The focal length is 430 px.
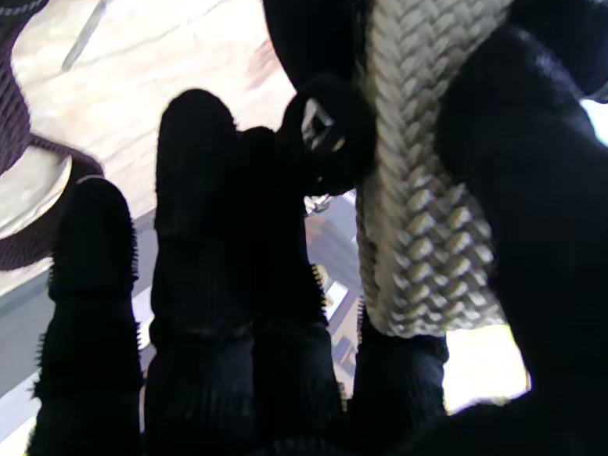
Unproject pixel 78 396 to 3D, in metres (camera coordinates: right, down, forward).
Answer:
(-0.051, 0.038, 0.093)

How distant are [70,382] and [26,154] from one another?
0.22 metres

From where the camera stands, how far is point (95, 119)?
29.0 cm

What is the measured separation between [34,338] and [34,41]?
1.040ft

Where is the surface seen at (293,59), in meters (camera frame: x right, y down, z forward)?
(-0.003, -0.043, 0.109)

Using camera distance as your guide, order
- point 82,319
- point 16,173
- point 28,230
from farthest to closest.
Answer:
1. point 28,230
2. point 16,173
3. point 82,319

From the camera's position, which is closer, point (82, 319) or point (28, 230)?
point (82, 319)

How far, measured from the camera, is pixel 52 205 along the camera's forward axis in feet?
1.11

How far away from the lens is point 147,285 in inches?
19.73

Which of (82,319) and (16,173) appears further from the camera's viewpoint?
(16,173)

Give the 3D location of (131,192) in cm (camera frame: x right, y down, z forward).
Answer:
(-19.1, -4.0, 46.0)

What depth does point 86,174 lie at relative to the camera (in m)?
0.30

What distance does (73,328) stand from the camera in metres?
0.10

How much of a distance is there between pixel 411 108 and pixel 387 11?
0.067 feet

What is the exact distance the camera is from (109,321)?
10.3 centimetres

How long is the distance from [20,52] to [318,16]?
169 mm

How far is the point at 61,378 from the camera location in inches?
3.77

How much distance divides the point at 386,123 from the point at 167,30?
0.778 ft

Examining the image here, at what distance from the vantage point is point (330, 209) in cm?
78.7

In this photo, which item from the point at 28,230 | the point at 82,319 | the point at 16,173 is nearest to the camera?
the point at 82,319

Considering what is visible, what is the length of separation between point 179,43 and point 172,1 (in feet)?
0.15

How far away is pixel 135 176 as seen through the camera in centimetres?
43.0
